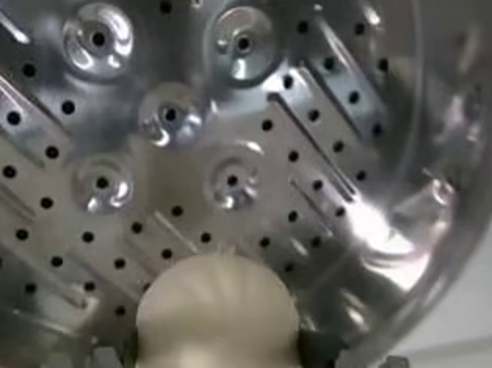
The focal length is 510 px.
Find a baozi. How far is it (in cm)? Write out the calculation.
Pixel: (213, 321)
Opposite edges: (137, 323), (298, 319)
Apparent span = sqrt((298 - 137)^2 + (323 - 319)^2) = 161 px
Physical span: about 7.4 cm
Distance from the camera = focal length * physical span / apparent span = 510 * 7.4 / 161 = 23.4 cm
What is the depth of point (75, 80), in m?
0.254
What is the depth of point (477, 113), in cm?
24.6
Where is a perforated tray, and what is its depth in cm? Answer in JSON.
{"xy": [157, 118], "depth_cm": 26.9}
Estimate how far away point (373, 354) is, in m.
0.260
